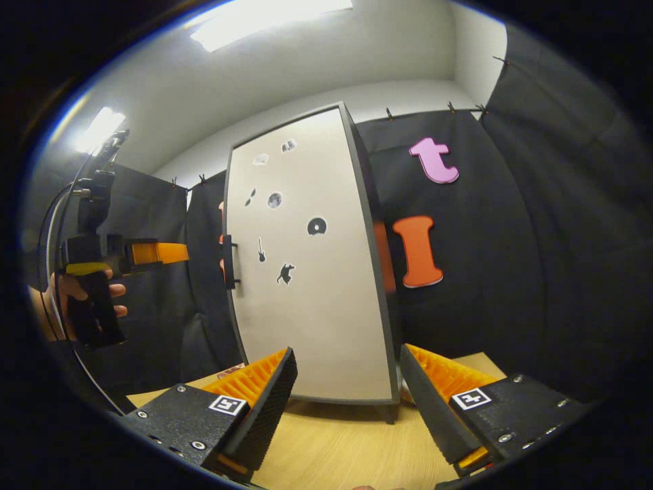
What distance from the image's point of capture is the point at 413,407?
1.268 feet

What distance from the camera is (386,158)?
897 millimetres

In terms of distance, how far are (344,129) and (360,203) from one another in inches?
9.27

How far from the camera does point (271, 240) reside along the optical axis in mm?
484

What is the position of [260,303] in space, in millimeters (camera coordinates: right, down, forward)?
(-155, 151, 472)

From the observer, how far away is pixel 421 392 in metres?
0.084

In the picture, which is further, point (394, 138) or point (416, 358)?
point (394, 138)

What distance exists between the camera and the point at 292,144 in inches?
20.34

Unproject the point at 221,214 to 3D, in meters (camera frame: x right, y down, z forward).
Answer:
(-0.671, -0.220, 1.268)

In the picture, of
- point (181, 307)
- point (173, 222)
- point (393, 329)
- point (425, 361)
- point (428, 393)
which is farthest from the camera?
point (173, 222)

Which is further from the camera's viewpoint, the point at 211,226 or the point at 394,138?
the point at 211,226

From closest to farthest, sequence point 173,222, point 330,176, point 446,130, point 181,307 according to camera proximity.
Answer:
1. point 330,176
2. point 446,130
3. point 181,307
4. point 173,222

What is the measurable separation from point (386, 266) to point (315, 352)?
0.858 ft

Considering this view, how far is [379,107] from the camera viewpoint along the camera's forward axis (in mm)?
1448

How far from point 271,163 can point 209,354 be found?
128.5 centimetres

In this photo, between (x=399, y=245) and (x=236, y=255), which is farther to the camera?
(x=399, y=245)

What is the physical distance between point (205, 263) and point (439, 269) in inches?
50.52

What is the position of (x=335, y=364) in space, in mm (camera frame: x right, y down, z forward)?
(13, 275, 384)

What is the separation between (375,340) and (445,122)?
116.8 centimetres

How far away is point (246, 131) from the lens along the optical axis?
185.3 cm

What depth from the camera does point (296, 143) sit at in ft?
1.675

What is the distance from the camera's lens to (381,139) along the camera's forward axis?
92.8cm

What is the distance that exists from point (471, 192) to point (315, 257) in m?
0.757
